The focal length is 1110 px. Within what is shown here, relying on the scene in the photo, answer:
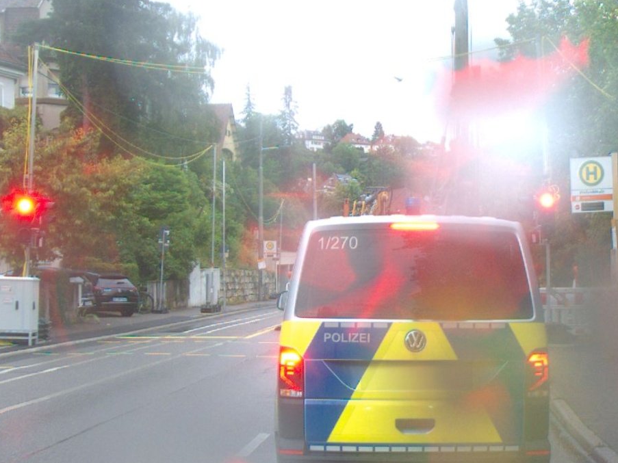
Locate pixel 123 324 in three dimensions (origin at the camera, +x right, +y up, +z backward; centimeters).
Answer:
(-544, -263, -3295)

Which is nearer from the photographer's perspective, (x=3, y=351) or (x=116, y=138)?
(x=3, y=351)

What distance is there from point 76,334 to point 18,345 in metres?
5.03

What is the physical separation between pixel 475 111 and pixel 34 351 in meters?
39.2

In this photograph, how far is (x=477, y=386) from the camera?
6.90 meters

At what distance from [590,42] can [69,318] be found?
17520mm

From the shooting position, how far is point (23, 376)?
54.9 feet

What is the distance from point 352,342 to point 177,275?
37731 millimetres

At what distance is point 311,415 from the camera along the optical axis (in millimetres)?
7006

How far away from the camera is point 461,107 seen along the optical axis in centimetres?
5811

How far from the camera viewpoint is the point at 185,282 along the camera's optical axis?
45.4m

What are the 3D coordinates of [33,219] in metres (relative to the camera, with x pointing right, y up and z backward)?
(-5.79, 0.23, -23.90)

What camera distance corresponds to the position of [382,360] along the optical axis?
22.8ft

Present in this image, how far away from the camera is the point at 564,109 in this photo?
34.6 m

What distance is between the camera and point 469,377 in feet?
22.7

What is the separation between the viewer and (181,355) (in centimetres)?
2080

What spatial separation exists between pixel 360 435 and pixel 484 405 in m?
0.80

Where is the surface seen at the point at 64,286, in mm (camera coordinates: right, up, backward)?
(-6740, -1458, -31123)

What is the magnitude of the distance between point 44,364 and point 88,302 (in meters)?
16.2
